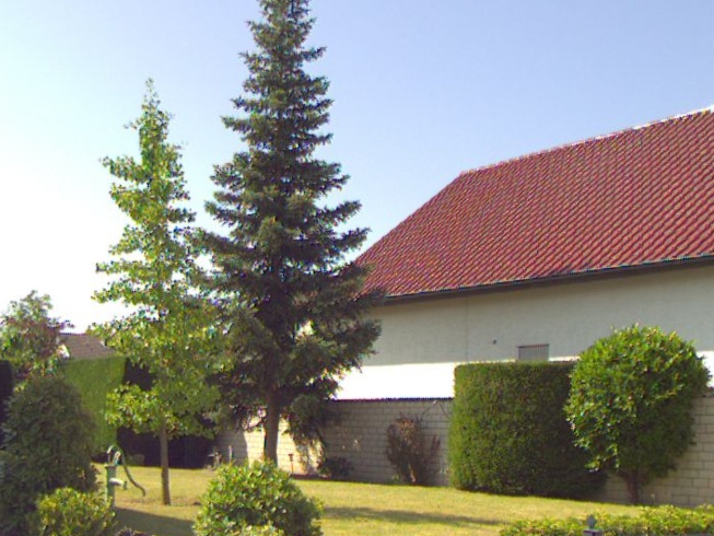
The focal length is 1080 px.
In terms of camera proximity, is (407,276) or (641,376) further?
(407,276)

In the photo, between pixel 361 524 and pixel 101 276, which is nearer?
pixel 361 524

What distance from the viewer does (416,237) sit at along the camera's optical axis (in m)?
28.0

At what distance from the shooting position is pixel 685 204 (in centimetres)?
2159

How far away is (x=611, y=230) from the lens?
22.1m

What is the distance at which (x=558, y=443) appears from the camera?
18209 mm

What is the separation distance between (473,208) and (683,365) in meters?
11.6

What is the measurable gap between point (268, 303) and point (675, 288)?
742 centimetres

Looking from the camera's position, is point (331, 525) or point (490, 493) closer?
point (331, 525)

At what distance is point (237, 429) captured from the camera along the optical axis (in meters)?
25.6

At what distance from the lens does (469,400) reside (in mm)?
18085

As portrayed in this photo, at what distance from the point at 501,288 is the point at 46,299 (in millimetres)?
57043

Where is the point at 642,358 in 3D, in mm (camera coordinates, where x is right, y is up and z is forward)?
(3964, -1287, 16543)

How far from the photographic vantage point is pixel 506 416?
1768 cm

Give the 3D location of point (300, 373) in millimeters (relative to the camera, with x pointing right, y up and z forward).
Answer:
(-1158, -2052, 22150)

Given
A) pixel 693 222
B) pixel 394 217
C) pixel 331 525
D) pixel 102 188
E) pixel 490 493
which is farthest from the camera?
pixel 394 217

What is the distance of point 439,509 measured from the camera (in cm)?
1328

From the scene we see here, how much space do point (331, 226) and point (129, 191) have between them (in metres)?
7.94

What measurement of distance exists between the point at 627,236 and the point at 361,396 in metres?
5.63

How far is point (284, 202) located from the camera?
2165 centimetres

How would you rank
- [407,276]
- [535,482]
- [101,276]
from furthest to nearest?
[407,276], [535,482], [101,276]

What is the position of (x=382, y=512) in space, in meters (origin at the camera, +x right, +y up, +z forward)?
(0.30, -2.71, 12.59)

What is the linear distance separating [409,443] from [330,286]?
3.25 metres
